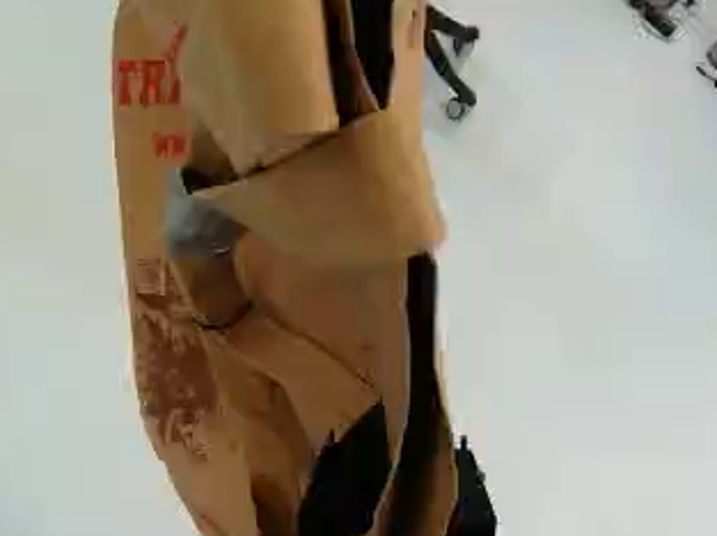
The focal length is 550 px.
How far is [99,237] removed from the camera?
1.094m

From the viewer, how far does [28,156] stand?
114.8 centimetres

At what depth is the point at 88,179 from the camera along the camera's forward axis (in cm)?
116.3

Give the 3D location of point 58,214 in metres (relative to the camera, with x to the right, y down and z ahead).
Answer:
(-0.565, -0.096, 1.093)

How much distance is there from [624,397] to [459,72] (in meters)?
1.233

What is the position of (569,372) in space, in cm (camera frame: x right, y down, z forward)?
(53.6, 26.5, 132.9)

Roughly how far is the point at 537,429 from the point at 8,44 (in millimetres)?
1444

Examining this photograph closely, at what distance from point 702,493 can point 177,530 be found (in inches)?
48.47

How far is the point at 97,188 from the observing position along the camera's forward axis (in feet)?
3.797

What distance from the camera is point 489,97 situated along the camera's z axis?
6.417 feet

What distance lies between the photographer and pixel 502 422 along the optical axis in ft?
3.832

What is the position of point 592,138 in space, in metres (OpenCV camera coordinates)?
(0.883, -0.481, 2.069)

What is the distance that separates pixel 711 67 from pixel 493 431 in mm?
2971

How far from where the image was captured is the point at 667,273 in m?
1.743

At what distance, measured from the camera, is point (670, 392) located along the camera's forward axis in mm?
1419

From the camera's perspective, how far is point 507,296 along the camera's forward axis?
1407 millimetres
